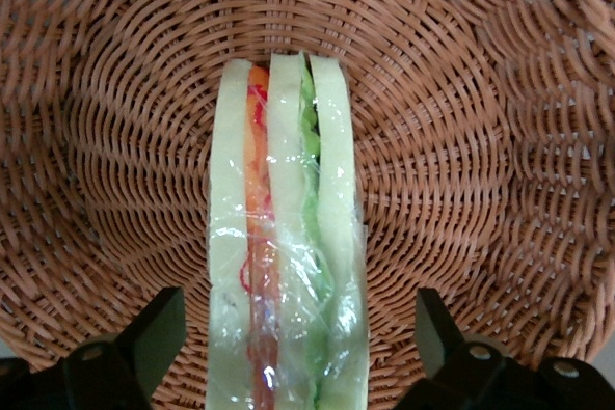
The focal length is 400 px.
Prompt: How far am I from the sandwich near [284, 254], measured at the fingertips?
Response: About 44mm from the sandwich near [284, 254].

